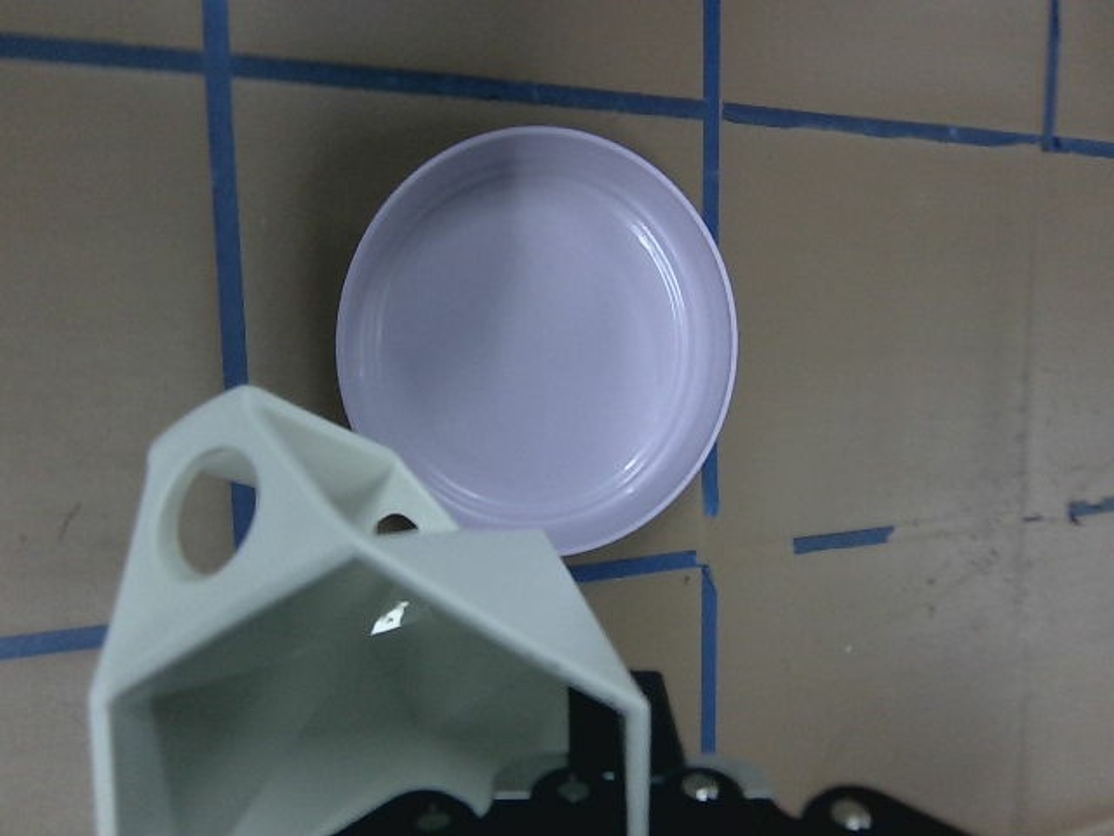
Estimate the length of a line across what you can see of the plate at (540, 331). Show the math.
True span ~ 19.8 cm
Opposite edges: (390, 196), (697, 469)
Span in the image = sqrt((697 - 390)**2 + (469 - 196)**2) = 411 px
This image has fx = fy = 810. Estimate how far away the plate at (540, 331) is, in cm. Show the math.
Depth = focal length * true span / span in the image = 810 * 19.8 / 411 = 39.0 cm
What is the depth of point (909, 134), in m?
0.468
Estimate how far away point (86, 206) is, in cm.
32.6
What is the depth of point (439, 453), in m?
0.383
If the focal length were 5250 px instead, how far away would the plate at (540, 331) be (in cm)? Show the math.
Depth = focal length * true span / span in the image = 5250 * 19.8 / 411 = 252.9 cm
